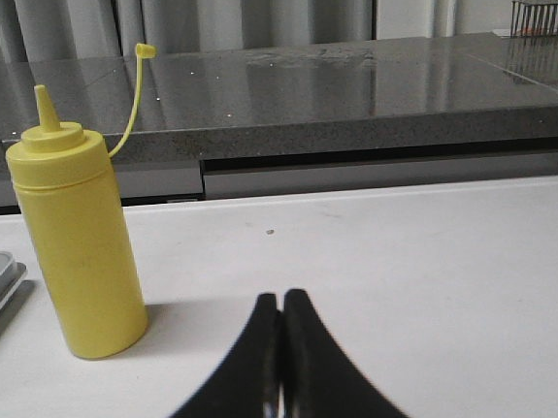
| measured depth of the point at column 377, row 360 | 353 mm |
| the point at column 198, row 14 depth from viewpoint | 1152 mm |
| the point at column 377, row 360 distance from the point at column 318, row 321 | 280 mm |
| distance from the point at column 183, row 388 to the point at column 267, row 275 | 142 mm |
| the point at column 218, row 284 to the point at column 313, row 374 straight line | 379 mm |
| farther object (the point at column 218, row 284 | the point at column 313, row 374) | the point at column 218, row 284 |
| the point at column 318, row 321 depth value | 96 mm |
